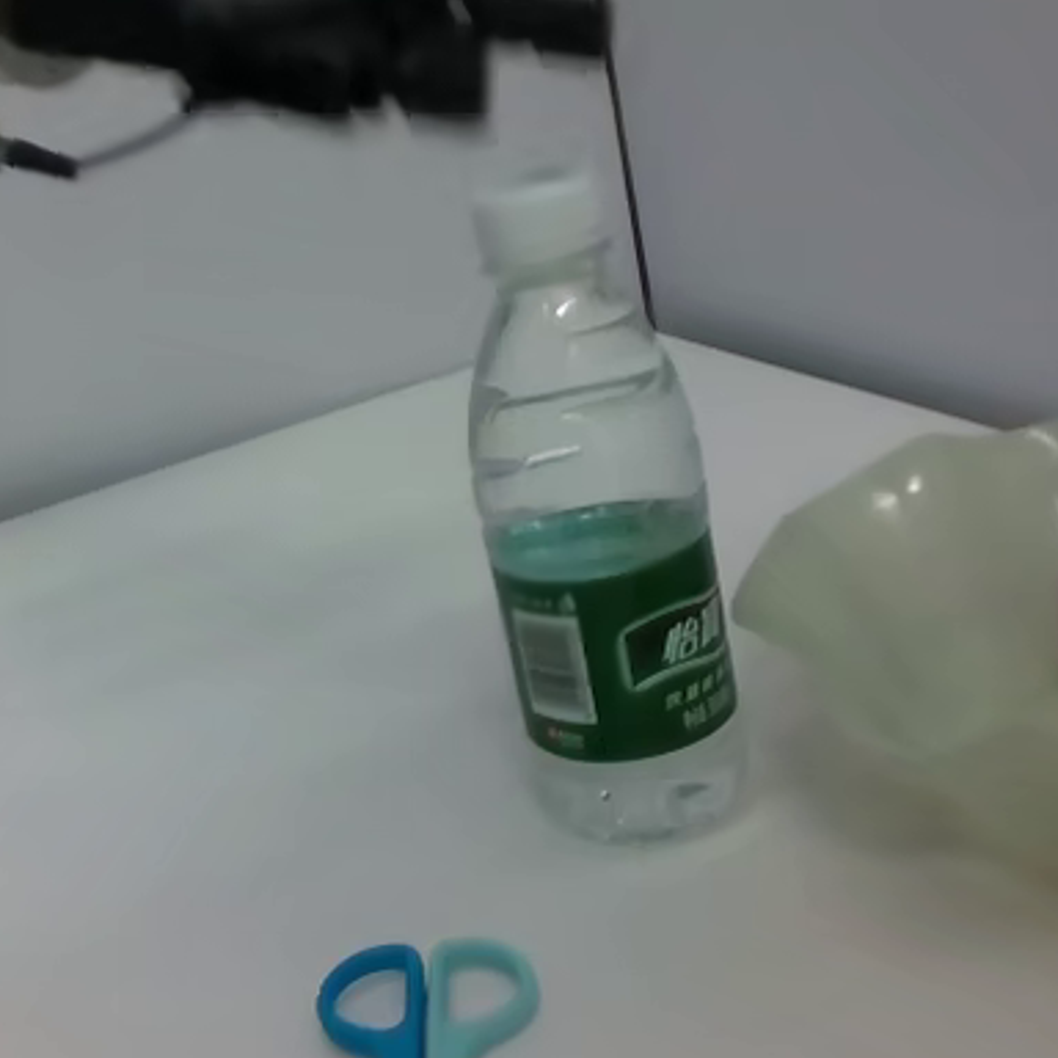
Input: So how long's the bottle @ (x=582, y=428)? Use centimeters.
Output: approx. 17.8 cm
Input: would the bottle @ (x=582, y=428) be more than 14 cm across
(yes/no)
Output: no
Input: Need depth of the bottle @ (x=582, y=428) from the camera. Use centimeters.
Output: approx. 41.6 cm
